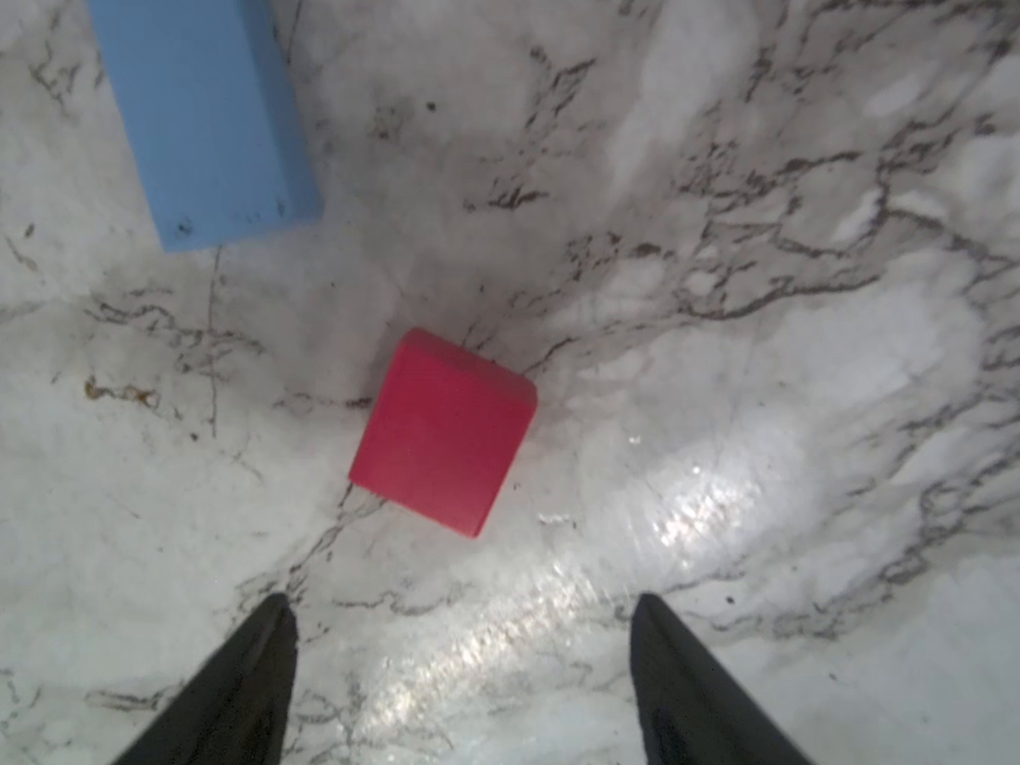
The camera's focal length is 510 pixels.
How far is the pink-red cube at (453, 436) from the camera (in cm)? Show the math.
Actual size ≈ 2.9 cm
Edge pixels: (376, 401), (512, 464)
Apparent size = sqrt((512 - 376)^2 + (464 - 401)^2) = 150 px
Depth = focal length * actual size / apparent size = 510 * 2.9 / 150 = 9.9 cm
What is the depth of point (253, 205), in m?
0.096
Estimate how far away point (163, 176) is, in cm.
9.7
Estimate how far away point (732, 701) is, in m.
0.067
